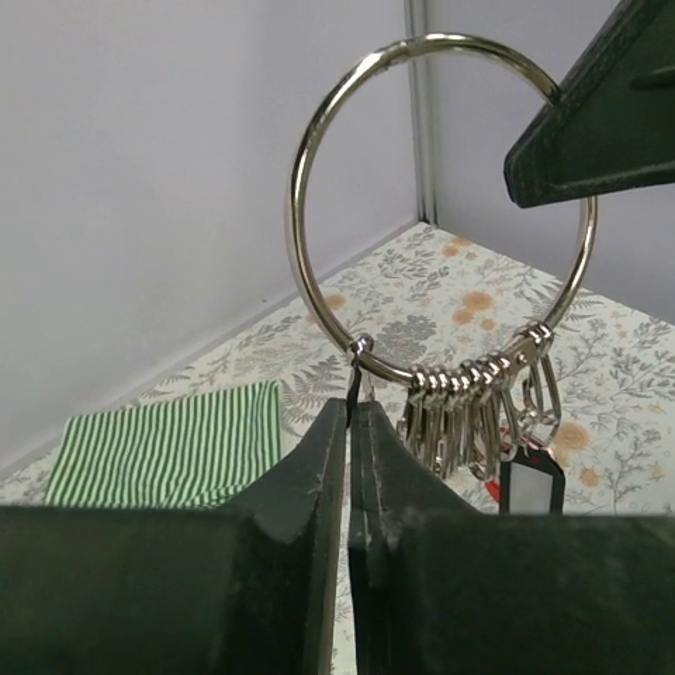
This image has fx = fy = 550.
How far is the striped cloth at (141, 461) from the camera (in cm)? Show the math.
Actual span ≈ 27.4 cm
Opposite edges: (51, 478), (279, 436)
Span in the image = √((279 − 51)² + (478 − 436)²) = 232 px
Depth = focal length × actual span / span in the image = 550 × 27.4 / 232 = 65.0 cm
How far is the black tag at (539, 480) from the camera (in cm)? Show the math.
Actual span ≈ 2.1 cm
Opposite edges: (499, 480), (564, 480)
Span in the image = 564 − 499 = 65 px
Depth = focal length × actual span / span in the image = 550 × 2.1 / 65 = 17.8 cm
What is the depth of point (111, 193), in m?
0.644
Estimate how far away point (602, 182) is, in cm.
13.4
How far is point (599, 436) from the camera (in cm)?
60.5
